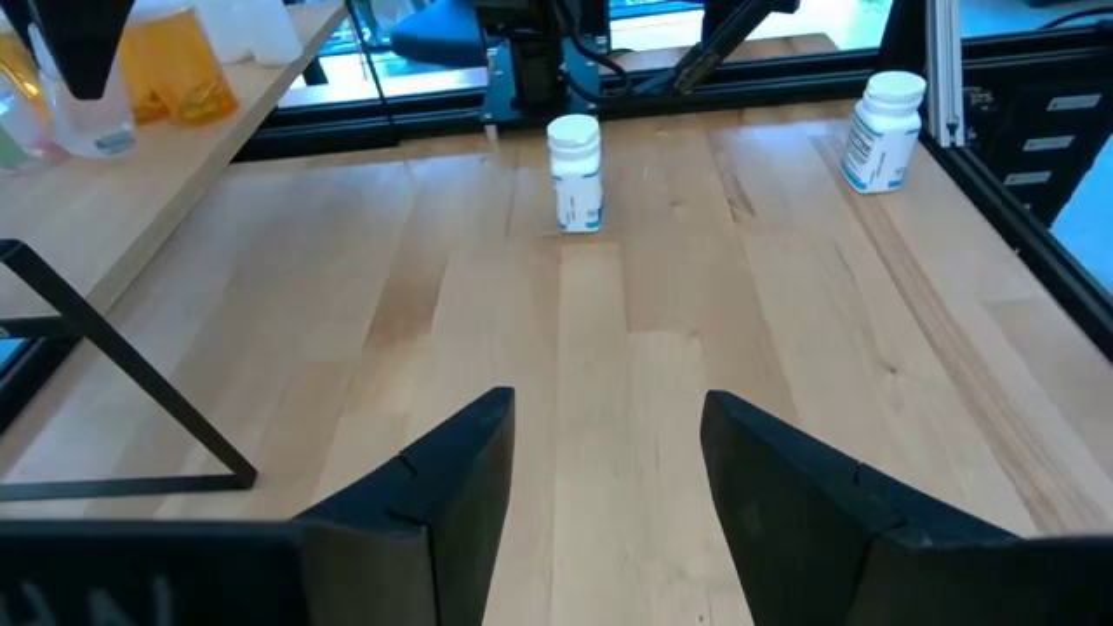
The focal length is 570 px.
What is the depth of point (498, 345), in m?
0.392
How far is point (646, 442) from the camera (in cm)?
32.6
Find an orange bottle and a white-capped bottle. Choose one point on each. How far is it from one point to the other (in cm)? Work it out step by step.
Orange bottle: pixel (164, 44), depth ≈ 31.5 cm
White-capped bottle: pixel (94, 122), depth ≈ 30.5 cm
Difference in the image plane ≈ 5.7 cm
Depth difference = 31.5 - 30.5 = 1.0 cm
Distance = sqrt(difference in the image plane^2 + depth difference^2) = sqrt(5.7^2 + 1.0^2) = 5.8 cm
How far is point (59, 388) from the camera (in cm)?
40.9
